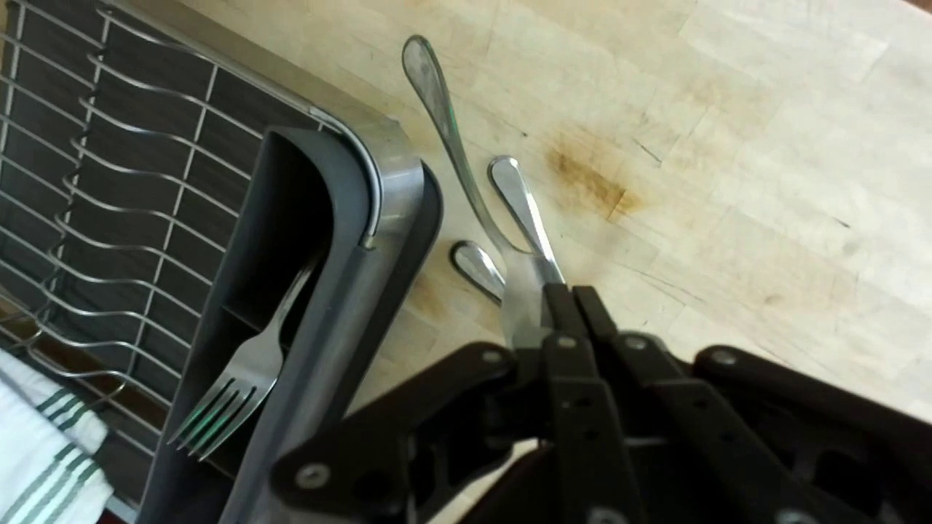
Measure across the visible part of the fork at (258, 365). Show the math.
Real span ≈ 2.6 cm
Endpoints: (236, 349), (277, 379)
Span in pixels = √((277 − 236)² + (379 − 349)²) = 51 px
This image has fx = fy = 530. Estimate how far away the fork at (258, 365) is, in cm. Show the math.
Depth = focal length × real span / span in pixels = 530 × 2.6 / 51 = 27.0 cm
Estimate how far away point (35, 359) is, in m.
0.44
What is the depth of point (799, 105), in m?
0.32
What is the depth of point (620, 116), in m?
0.34
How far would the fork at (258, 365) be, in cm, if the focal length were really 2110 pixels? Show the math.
Depth = focal length × real span / span in pixels = 2110 × 2.6 / 51 = 107.6 cm
